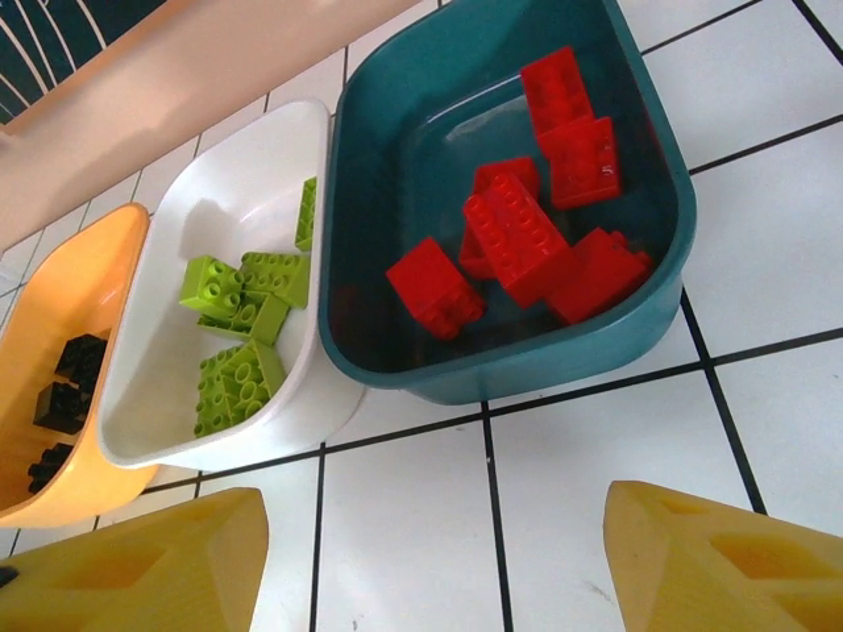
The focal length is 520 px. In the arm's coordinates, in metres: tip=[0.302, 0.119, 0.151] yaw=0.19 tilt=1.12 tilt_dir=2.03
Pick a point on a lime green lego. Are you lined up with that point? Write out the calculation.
Lime green lego: at (212, 286)
Going straight down, the gripper lands at: (613, 588)
Error right in the picture ≈ -0.200 m
Error up in the picture ≈ 0.181 m
Picture right, in the arm's axes = (cos(yaw), sin(yaw)) = (cos(0.19), sin(0.19)) = (0.982, 0.189)
Picture up, in the arm's axes = (-sin(yaw), cos(yaw)) = (-0.189, 0.982)
Move = error right × picture right + error up × picture up = -0.200 × (0.982, 0.189) + 0.181 × (-0.189, 0.982) = (-0.231, 0.140) m
New position = tip + move = (0.302, 0.119) + (-0.231, 0.140) = (0.071, 0.259) m
Length of the move = √((-0.231)² + 0.140²) = 0.270 m
Lined up (within 0.02 m)? 0.270 ≥ 0.02, so no
